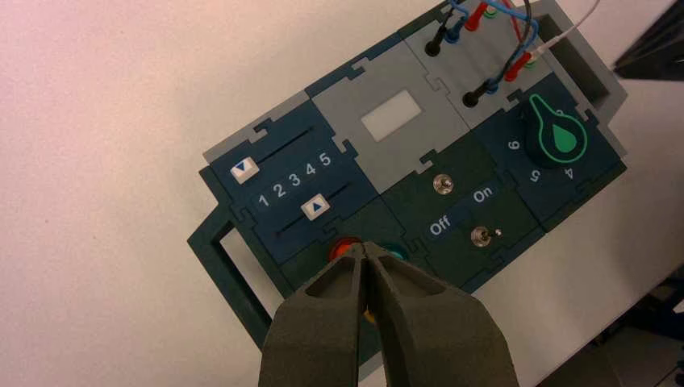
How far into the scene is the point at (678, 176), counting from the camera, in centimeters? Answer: 39.9
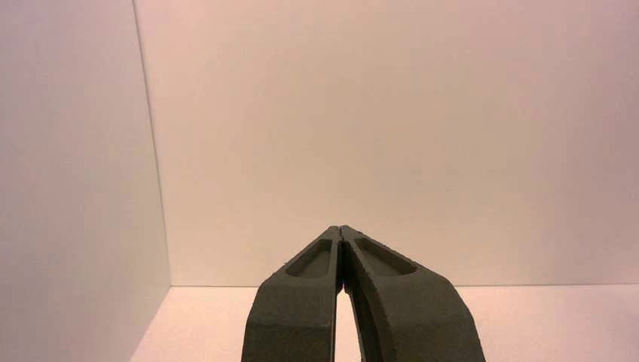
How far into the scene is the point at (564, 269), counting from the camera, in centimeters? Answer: 63.8
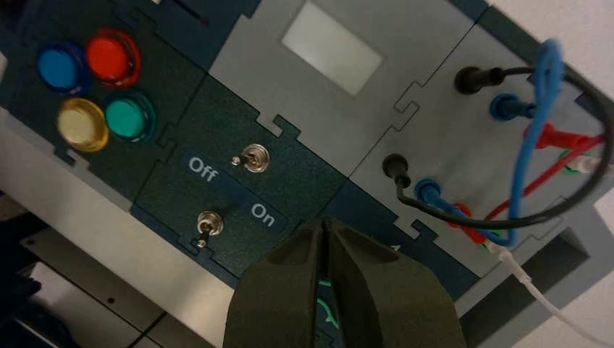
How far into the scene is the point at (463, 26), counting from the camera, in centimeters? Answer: 14.8
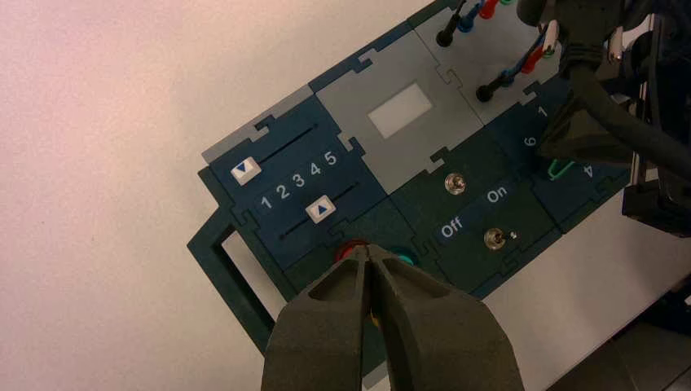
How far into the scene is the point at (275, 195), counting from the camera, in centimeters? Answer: 26.8
